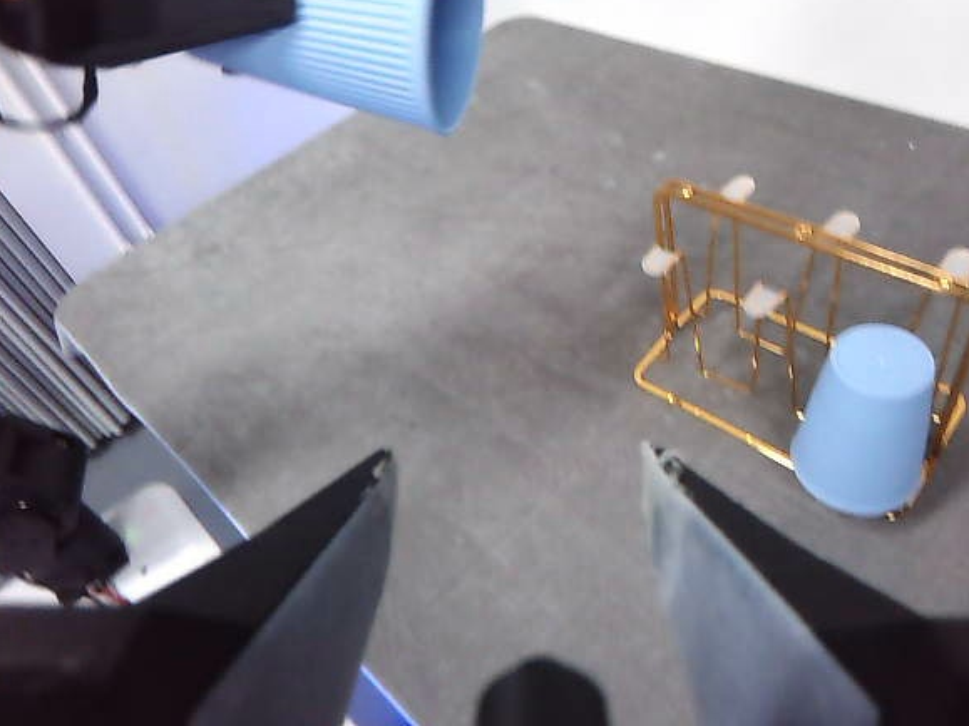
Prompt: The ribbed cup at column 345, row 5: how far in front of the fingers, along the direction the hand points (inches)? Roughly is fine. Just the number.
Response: 7

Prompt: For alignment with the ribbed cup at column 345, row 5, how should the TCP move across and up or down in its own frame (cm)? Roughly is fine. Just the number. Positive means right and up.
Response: (-6, 8)

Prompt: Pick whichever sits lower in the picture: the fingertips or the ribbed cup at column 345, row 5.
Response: the fingertips

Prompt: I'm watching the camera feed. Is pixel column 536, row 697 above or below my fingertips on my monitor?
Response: below

